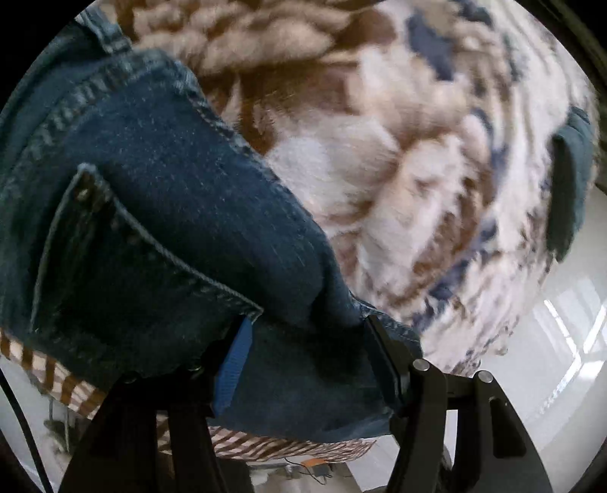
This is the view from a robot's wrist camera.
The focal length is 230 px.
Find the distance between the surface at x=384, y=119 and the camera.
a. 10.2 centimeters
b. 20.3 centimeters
a
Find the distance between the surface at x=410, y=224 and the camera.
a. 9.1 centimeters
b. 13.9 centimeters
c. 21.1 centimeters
b
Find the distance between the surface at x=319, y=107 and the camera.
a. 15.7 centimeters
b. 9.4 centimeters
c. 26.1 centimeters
b
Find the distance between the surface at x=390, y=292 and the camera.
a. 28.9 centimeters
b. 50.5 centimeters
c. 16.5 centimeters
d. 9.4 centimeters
c
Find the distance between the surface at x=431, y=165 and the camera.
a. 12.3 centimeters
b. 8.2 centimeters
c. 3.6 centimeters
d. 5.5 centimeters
a
